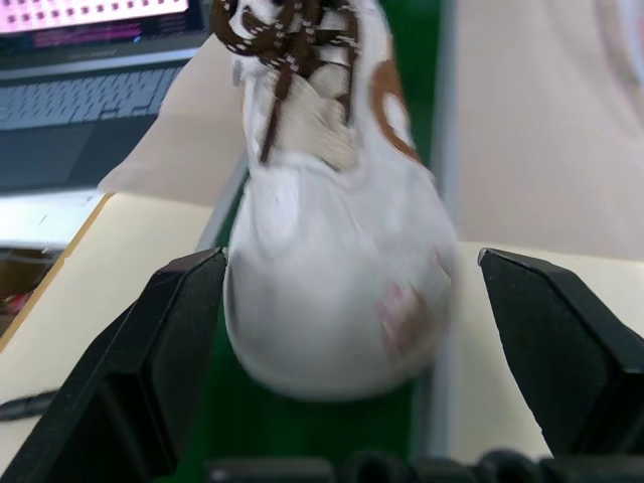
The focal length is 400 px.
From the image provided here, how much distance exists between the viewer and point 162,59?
486mm

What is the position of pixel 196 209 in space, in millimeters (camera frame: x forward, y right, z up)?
(245, -77, 20)

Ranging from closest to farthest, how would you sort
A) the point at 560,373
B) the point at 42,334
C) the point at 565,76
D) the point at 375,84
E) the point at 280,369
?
1. the point at 560,373
2. the point at 280,369
3. the point at 375,84
4. the point at 42,334
5. the point at 565,76

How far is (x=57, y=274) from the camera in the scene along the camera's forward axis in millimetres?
223

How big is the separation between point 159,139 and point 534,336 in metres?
0.286

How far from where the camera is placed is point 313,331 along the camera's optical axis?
0.299ft

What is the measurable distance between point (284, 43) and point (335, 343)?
0.284 feet

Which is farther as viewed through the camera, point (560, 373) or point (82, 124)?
point (82, 124)

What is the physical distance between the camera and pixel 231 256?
0.354 feet

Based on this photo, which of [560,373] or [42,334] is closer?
[560,373]

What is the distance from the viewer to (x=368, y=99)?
0.114m

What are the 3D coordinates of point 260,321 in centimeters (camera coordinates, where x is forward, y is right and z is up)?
(9.7, -1.5, -1.9)

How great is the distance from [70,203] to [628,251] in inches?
16.85

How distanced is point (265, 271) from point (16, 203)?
0.392 meters

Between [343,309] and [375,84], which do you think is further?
[375,84]

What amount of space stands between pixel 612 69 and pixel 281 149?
1.065ft

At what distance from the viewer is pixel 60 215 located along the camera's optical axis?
35.8cm

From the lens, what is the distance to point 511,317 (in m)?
0.090

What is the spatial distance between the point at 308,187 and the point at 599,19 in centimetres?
39.1

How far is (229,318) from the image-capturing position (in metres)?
0.103

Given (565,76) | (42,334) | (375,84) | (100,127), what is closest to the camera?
(375,84)

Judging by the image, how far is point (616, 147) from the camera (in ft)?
0.849

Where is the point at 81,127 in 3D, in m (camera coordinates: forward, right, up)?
(0.427, -0.261, 0.125)
